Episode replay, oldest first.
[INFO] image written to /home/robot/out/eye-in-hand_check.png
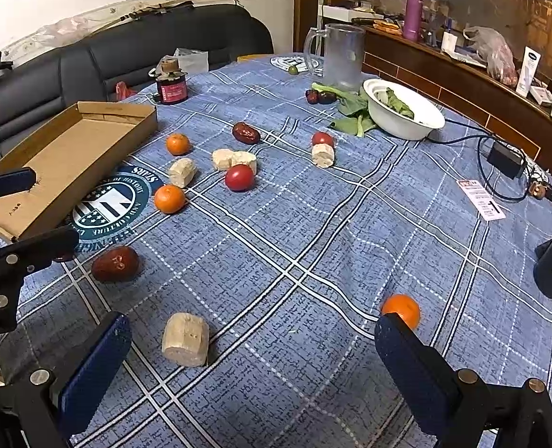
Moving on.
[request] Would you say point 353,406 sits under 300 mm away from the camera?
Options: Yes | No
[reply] Yes
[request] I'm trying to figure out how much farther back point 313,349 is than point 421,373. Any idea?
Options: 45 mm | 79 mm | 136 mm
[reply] 136 mm
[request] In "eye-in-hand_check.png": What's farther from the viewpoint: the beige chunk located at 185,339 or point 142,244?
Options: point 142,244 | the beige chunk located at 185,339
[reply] point 142,244
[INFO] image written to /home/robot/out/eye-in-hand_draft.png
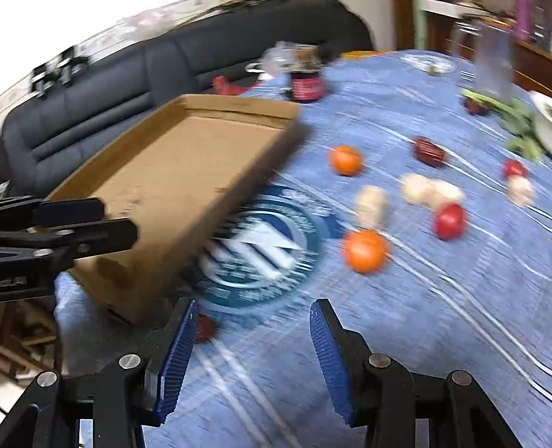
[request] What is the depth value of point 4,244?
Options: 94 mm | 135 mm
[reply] 94 mm
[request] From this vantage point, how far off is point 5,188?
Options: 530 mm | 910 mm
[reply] 910 mm
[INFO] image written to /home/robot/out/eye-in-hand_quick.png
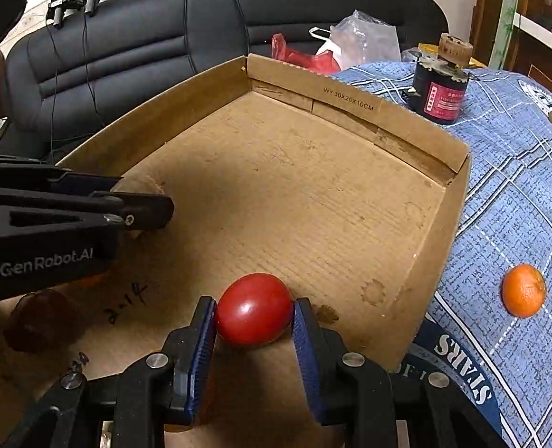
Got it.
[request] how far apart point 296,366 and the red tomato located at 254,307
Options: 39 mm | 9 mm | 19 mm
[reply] 39 mm
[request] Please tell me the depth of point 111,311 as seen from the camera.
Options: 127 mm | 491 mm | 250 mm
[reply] 127 mm
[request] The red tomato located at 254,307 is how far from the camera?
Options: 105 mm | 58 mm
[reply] 105 mm
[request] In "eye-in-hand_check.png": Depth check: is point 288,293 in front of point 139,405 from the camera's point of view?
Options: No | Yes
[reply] No
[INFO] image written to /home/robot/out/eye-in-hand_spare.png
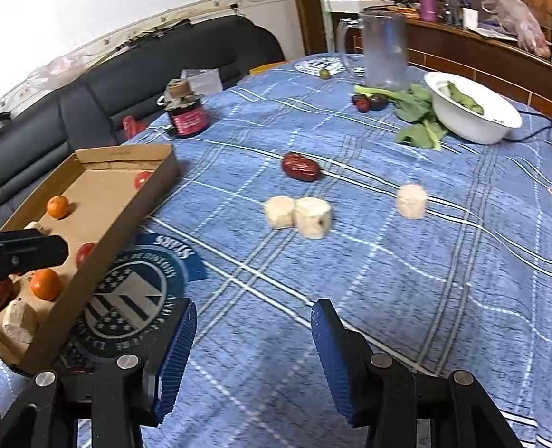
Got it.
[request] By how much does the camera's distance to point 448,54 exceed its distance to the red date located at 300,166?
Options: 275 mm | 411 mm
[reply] 411 mm
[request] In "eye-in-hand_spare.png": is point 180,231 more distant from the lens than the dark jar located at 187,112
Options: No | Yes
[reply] No
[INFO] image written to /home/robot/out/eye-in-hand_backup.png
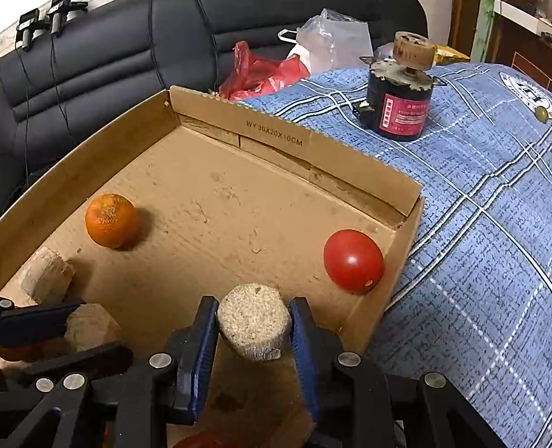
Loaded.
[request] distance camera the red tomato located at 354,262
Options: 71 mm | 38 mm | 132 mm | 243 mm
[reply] 132 mm
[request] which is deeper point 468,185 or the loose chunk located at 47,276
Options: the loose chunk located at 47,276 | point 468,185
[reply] point 468,185
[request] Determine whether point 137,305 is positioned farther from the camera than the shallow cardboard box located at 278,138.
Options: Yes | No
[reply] No
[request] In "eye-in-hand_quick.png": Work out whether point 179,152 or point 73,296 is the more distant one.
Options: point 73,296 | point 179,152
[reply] point 179,152
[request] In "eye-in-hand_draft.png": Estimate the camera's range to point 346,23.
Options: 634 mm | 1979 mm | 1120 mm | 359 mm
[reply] 1120 mm
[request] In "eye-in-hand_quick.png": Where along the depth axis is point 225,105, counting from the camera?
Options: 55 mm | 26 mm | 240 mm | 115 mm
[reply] 240 mm
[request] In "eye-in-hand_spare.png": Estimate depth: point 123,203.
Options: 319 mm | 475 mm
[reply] 319 mm
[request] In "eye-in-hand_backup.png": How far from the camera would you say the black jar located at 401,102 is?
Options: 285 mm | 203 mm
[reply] 203 mm
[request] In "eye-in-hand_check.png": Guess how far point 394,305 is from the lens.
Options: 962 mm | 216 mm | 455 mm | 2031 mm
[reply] 216 mm
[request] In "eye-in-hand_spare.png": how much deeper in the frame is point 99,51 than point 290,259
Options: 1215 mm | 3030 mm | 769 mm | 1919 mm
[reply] 769 mm
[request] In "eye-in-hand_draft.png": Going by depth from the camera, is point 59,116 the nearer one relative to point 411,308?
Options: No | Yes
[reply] No
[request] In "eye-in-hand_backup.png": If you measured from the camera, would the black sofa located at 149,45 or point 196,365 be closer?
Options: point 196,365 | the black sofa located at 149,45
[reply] point 196,365
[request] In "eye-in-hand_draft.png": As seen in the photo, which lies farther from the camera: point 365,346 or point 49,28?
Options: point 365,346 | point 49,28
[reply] point 49,28
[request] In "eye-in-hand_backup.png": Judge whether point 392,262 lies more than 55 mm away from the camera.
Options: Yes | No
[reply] Yes
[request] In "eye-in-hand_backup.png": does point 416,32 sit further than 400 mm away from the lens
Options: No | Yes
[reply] Yes
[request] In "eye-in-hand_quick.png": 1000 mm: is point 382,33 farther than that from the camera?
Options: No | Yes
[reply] No
